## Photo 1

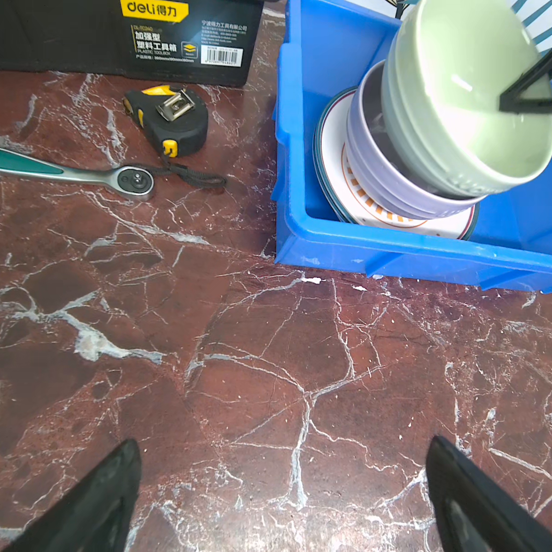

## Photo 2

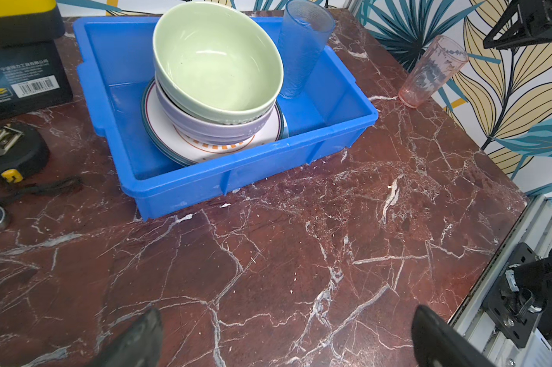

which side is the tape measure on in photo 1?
left
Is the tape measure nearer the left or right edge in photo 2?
left
